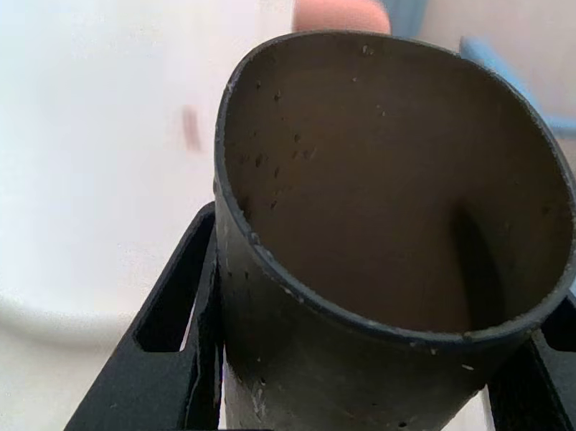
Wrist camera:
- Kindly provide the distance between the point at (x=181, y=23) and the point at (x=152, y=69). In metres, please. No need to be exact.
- Straight-line distance, the point at (x=181, y=23) to the point at (x=152, y=69): 0.02 m.
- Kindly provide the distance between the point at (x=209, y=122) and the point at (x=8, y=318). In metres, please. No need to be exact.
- Straight-line distance, the point at (x=209, y=122) to the point at (x=8, y=318): 0.20 m.
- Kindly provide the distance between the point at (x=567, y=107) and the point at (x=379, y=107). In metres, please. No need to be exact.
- Straight-line distance, the point at (x=567, y=107) to the point at (x=379, y=107): 1.34 m.
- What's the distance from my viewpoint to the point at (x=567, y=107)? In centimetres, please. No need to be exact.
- From the lens, the point at (x=567, y=107) is about 123 cm away.
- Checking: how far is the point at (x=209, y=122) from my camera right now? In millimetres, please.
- The depth of the point at (x=209, y=122) is 236 mm.
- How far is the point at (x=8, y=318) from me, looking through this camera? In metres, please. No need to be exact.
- The point at (x=8, y=318) sits 0.31 m from the camera.
